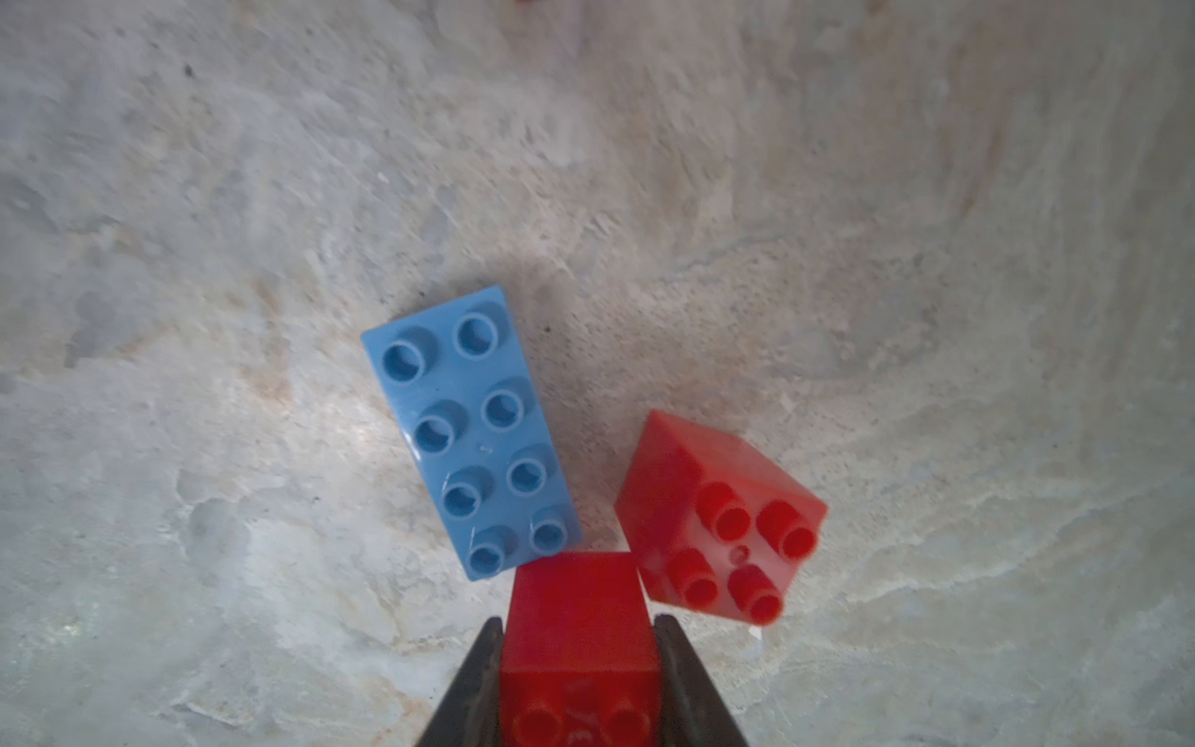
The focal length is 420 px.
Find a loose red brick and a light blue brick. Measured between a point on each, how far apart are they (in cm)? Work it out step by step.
Loose red brick: pixel (716, 518), depth ≈ 8.4 cm
Light blue brick: pixel (469, 429), depth ≈ 9.4 cm
Offset in the image plane ≈ 5.4 cm
Depth offset = 9.4 - 8.4 = 1.0 cm
Straight-line distance = √(offset in the image plane² + depth offset²) = √(5.4² + 1.0²) = 5.5 cm
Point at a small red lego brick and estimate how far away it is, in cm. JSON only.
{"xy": [576, 601], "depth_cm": 9.4}
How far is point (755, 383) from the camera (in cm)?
12.4
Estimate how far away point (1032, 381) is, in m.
0.136
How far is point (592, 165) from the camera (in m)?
0.102
